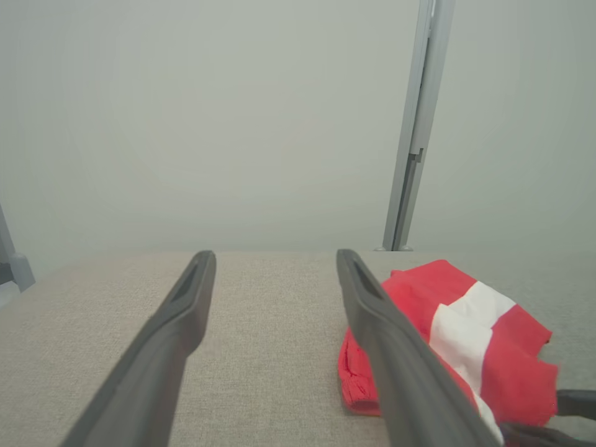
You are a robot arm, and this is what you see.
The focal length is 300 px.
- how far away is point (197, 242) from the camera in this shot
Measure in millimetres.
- 760 millimetres
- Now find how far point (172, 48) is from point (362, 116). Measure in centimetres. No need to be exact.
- 43 centimetres
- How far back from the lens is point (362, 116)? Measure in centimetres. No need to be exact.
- 71 centimetres
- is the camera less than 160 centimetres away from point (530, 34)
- yes
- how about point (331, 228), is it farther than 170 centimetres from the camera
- no
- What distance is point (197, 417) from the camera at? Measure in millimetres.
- 216 millimetres
